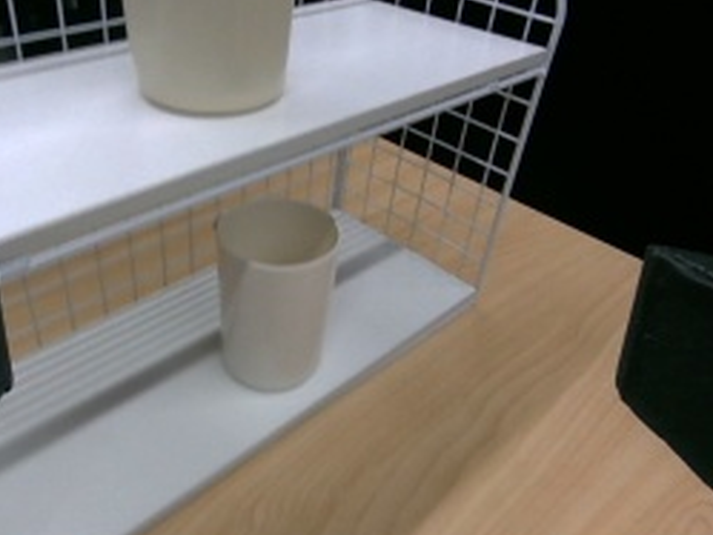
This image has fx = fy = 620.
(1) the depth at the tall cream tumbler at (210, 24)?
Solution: 24.2 centimeters
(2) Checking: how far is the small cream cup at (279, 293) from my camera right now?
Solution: 33.7 centimeters
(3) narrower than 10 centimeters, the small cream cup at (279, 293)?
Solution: yes
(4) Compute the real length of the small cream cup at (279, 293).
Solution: 12.0 centimeters
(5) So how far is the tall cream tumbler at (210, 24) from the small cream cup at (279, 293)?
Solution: 14.6 centimeters
